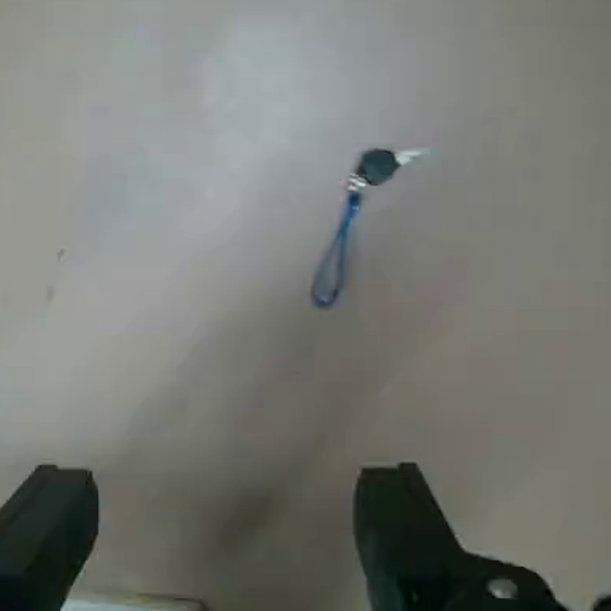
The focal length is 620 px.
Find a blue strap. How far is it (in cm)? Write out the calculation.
Location: (329, 280)
Edge pixels: (319, 307), (358, 193)
Size in the image = sqrt((358 - 319)^2 + (307 - 193)^2) = 120 px
Real size: about 9.9 cm
Distance from the camera = focal length * real size / size in the image = 620 * 9.9 / 120 = 51.1 cm
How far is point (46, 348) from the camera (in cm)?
51.9
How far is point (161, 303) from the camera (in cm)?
51.3
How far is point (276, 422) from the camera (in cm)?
53.1
